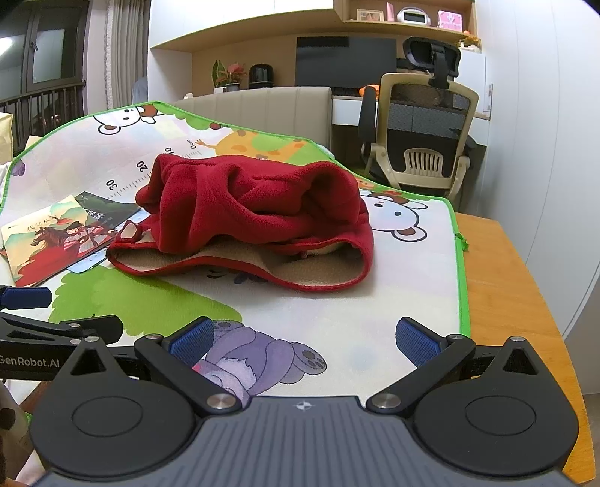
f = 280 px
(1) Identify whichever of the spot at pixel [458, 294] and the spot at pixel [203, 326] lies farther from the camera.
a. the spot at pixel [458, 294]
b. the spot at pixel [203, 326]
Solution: a.
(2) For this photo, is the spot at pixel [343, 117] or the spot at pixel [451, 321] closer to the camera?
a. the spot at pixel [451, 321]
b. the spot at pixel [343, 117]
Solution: a.
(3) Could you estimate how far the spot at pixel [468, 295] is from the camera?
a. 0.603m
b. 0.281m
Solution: b.
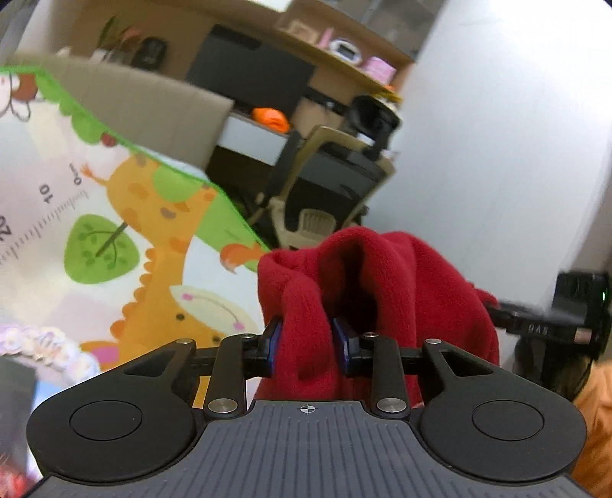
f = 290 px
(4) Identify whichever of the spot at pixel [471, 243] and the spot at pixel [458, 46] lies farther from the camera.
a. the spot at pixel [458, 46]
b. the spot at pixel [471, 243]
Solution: a.
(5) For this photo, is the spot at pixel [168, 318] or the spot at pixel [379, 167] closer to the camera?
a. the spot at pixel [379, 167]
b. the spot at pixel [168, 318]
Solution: b.
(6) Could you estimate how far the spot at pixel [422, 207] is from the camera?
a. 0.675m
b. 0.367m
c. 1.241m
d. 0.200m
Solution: c.
